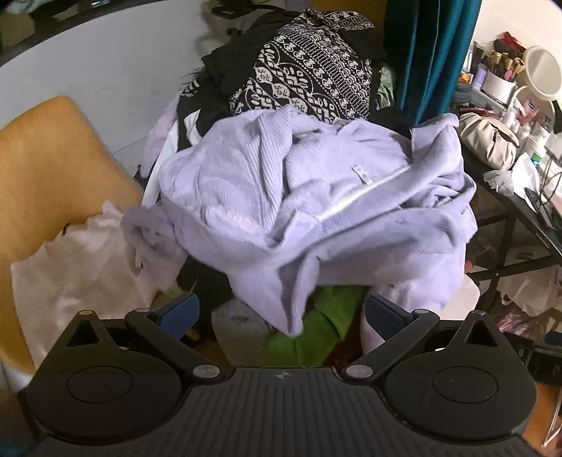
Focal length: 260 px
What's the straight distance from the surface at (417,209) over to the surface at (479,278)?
Approx. 29.0 inches

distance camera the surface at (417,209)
Approx. 11.9 inches

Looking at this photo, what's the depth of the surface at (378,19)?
Approx. 18.6 inches

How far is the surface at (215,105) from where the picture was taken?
Approx. 17.4 inches

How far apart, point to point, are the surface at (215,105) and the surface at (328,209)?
Approx. 11.8 inches

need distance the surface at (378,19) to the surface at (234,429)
Approx. 30.2 inches

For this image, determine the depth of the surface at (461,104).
Approx. 24.1 inches

